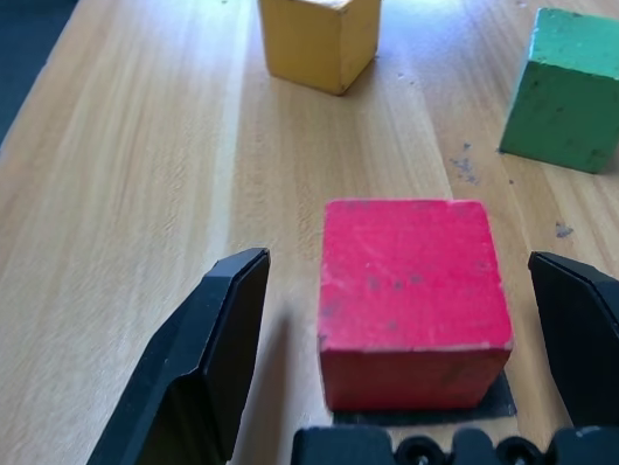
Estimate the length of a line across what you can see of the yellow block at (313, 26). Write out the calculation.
True span ≈ 5.2 cm
Edges: (261, 22), (378, 32)
Apparent span = √((378 - 261)² + (32 - 22)²) = 117 px
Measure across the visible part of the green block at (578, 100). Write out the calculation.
True span ≈ 5.5 cm
Edges: (560, 165), (601, 18)
Apparent span = √((601 - 560)² + (165 - 18)²) = 153 px
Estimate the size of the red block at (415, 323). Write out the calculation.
True span ≈ 5.2 cm
Edges: (415, 201), (415, 409)
Apparent span = 409 - 201 = 208 px
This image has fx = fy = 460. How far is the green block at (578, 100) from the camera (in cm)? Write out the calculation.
Distance = focal length · true span / apparent span = 460 · 5.5 / 153 = 16.5 cm
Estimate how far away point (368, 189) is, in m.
0.168
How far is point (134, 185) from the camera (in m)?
0.170
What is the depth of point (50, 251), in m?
0.152
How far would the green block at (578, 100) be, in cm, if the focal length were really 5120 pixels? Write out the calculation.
Distance = focal length · true span / apparent span = 5120 · 5.5 / 153 = 184.1 cm
